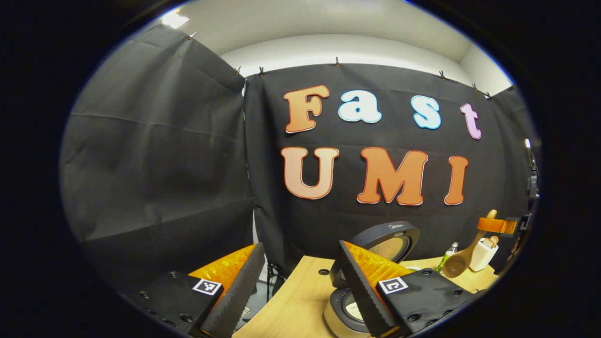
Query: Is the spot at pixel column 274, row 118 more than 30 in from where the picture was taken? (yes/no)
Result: yes
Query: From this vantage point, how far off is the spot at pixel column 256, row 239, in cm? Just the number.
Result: 102.9
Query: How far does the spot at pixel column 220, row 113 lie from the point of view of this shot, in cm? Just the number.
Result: 76.5
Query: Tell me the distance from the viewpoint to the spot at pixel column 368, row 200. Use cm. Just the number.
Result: 76.5
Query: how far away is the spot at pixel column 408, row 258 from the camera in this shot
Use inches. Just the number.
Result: 25.9
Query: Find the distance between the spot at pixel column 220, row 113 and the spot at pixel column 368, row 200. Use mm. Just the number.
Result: 951
